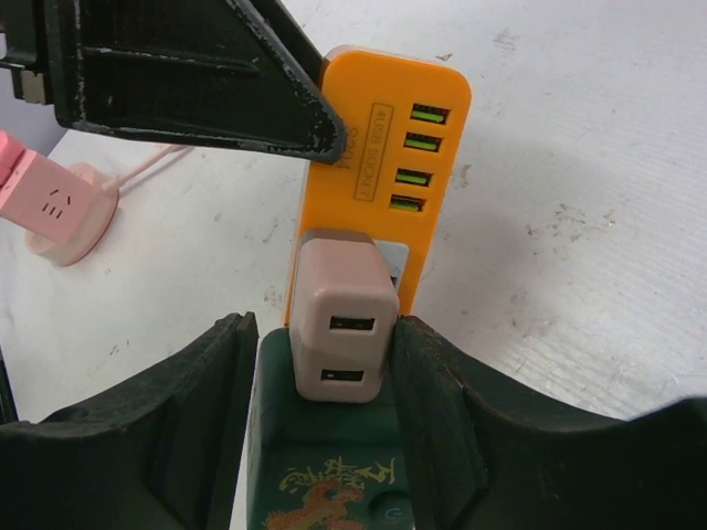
Q: Guess how far pixel (x=421, y=500) is from the lens. No need to be exact.
A: About 11 cm.
Q: Tell me if pixel (x=337, y=214) is beyond 33 cm from the camera. Return a boolean.
A: False
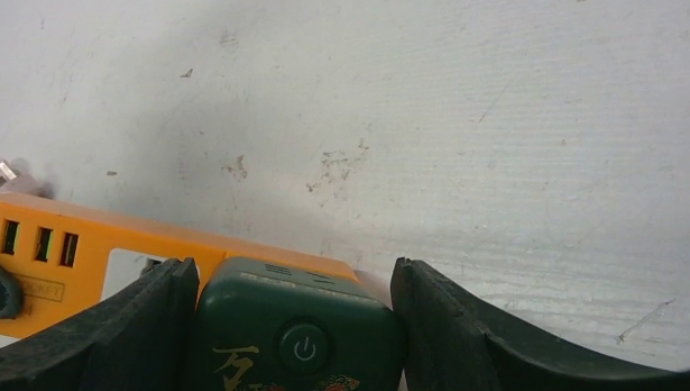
Q: Guess how far pixel (x=616, y=293) is from the lens. No need to be exact.
A: About 17 cm.
Q: Tell me if pixel (x=125, y=155) is beyond 82 cm from the camera. Return a boolean.
A: False
